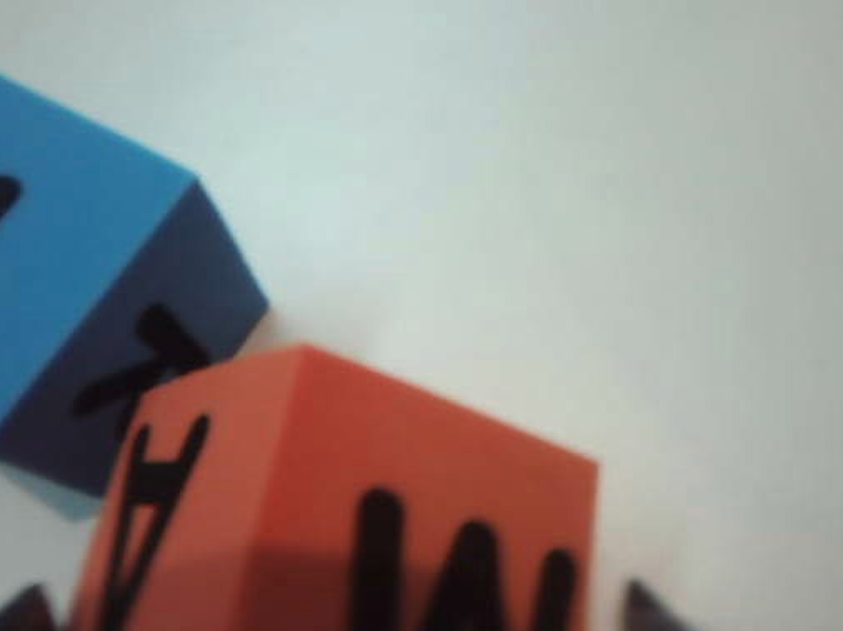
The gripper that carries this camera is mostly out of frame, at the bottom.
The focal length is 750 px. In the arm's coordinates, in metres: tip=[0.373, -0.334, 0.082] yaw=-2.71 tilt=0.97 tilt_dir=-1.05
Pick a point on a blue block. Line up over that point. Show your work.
Blue block: at (50, 272)
Going straight down, the gripper lands at: (333, 611)
Offset right in the image ≈ -0.042 m
Offset up in the image ≈ 0.043 m
Image right, in the arm's axes = (cos(yaw), sin(yaw)) = (cos(-2.71), sin(-2.71)) = (-0.908, -0.418)
Image up, in the arm's axes = (-sin(yaw), cos(yaw)) = (0.418, -0.908)
Move = offset right · image right + offset up · image up = -0.042 · (-0.908, -0.418) + 0.043 · (0.418, -0.908) = (0.056, -0.021) m
Target = tip + move = (0.373, -0.334) + (0.056, -0.021) = (0.429, -0.355) m
Length of the move = √(0.056² + (-0.021)²) = 0.060 m
Lined up to begin with (within 0.02 m)? 0.060 ≥ 0.02, so no
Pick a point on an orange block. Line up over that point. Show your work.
Orange block: at (324, 535)
Going straight down, the gripper lands at: (333, 611)
Offset right in the image ≈ 0.004 m
Offset up in the image ≈ 0.005 m
Image right, in the arm's axes = (cos(yaw), sin(yaw)) = (cos(-2.71), sin(-2.71)) = (-0.908, -0.418)
Image up, in the arm's axes = (-sin(yaw), cos(yaw)) = (0.418, -0.908)
Move = offset right · image right + offset up · image up = 0.004 · (-0.908, -0.418) + 0.005 · (0.418, -0.908) = (-0.002, -0.006) m
Target = tip + move = (0.373, -0.334) + (-0.002, -0.006) = (0.371, -0.340) m
Length of the move = √((-0.002)² + (-0.006)²) = 0.006 m
Lined up to begin with (within 0.02 m)? 0.006 < 0.02, so yes
